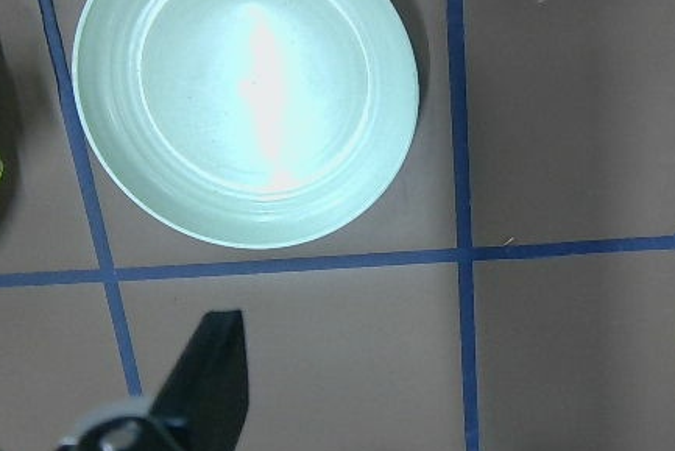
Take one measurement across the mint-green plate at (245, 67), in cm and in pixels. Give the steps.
True span ≈ 19.6 cm
Edges: (87, 2), (402, 159)
Apparent span = sqrt((402 - 87)^2 + (159 - 2)^2) = 352 px
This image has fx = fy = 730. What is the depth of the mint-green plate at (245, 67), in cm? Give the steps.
Distance = focal length * true span / apparent span = 730 * 19.6 / 352 = 40.6 cm
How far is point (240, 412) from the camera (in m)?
0.139
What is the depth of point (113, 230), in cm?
47.6
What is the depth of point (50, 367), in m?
0.514
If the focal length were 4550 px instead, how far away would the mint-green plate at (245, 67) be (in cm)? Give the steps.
Distance = focal length * true span / apparent span = 4550 * 19.6 / 352 = 253.4 cm
